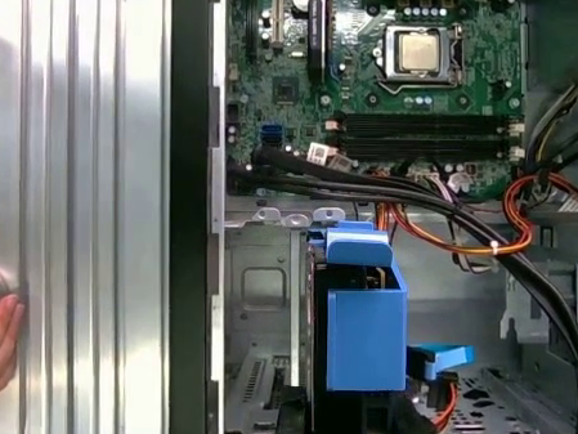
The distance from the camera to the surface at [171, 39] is 260 mm.
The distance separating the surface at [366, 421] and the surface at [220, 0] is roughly 222 mm.
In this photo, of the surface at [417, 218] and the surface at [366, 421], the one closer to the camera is the surface at [366, 421].
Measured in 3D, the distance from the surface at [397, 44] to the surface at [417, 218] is 145 mm.
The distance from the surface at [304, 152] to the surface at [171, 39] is 173 mm.
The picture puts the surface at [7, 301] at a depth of 423 mm.
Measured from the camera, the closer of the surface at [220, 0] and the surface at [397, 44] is the surface at [220, 0].
